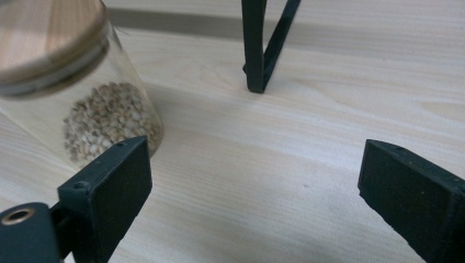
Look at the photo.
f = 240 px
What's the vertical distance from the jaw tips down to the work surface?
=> about 3.6 centimetres
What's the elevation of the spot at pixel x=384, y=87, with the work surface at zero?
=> about 0.0 centimetres
